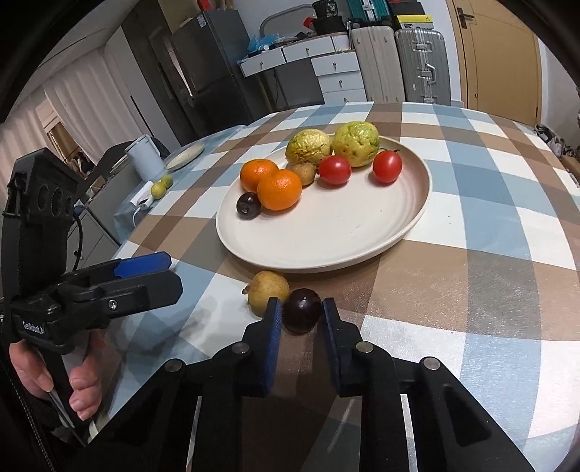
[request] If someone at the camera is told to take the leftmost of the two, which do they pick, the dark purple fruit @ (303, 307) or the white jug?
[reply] the white jug
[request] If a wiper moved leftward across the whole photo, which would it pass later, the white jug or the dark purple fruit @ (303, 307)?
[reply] the white jug
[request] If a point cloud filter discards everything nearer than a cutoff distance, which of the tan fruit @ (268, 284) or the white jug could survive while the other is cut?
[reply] the white jug
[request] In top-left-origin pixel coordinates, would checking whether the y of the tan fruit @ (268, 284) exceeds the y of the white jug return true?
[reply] yes
